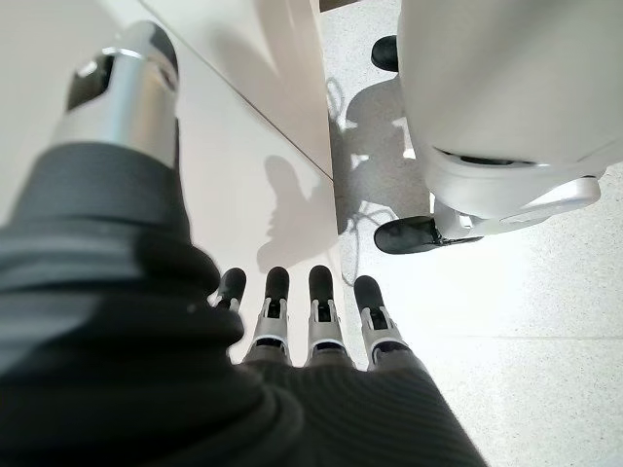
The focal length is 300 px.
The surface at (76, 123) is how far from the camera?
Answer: 6.1 cm
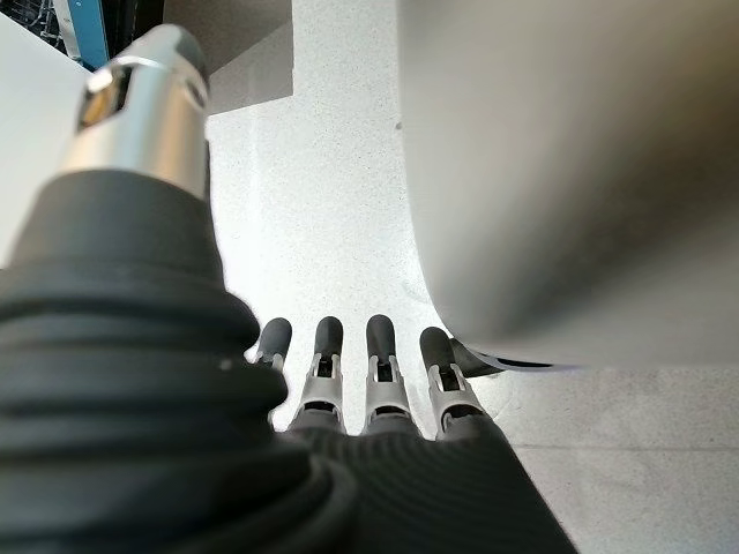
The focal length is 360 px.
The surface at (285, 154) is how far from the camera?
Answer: 73.9 cm
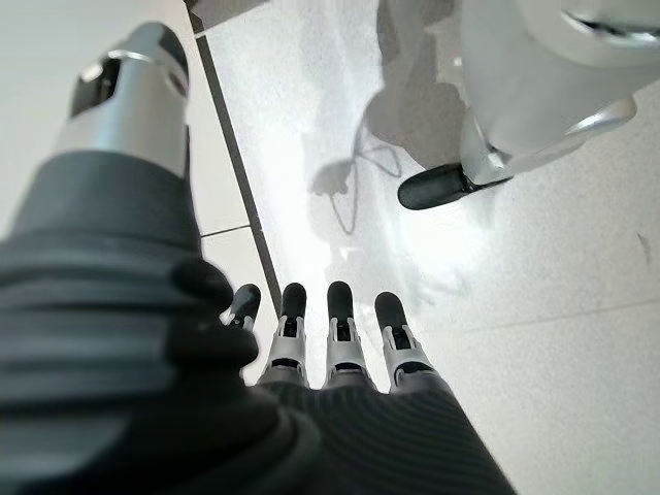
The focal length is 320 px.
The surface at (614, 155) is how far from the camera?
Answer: 52.6 cm
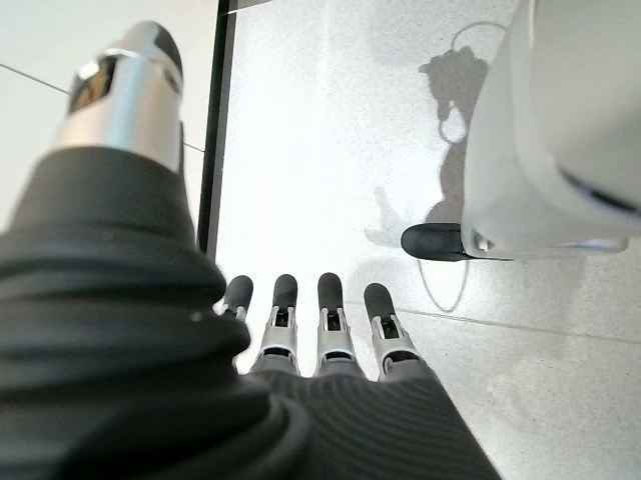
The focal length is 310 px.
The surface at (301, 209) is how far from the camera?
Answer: 64.7 cm
